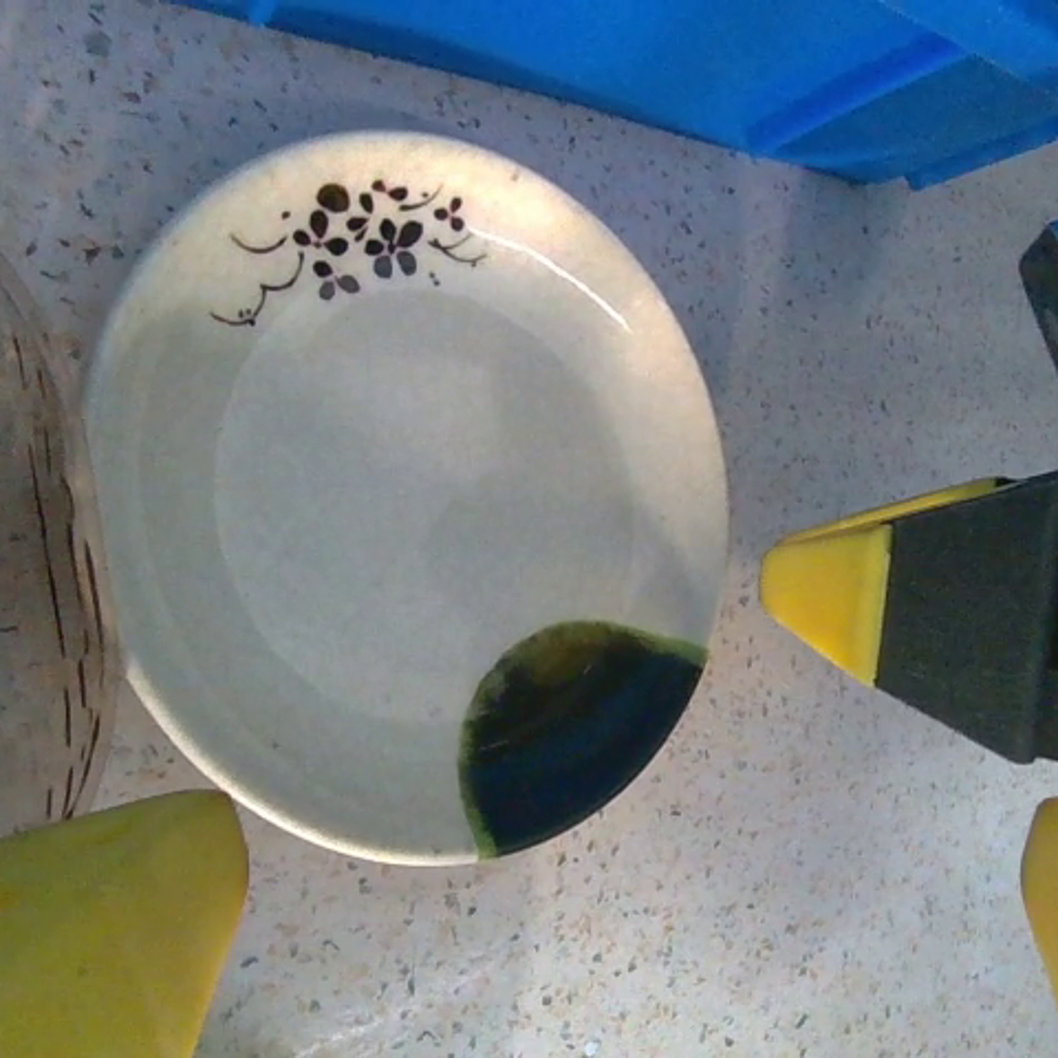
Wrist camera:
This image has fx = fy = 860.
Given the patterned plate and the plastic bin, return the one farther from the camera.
the plastic bin
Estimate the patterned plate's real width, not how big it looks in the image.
14.3 centimetres
